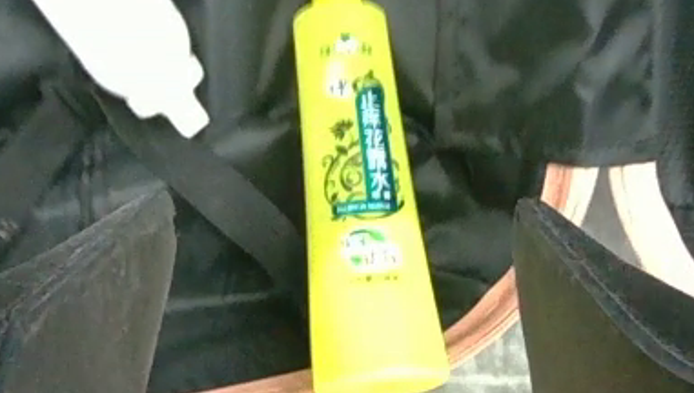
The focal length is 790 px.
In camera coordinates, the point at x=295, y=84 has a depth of 372 millimeters.
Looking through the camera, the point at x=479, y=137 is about 365 millimeters away.
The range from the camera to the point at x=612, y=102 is 331 millimeters.
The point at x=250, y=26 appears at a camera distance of 354 millimeters.
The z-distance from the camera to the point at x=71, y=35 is 309 millimeters.
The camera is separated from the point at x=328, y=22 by 345 millimeters.
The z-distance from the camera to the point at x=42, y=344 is 94 millimeters.
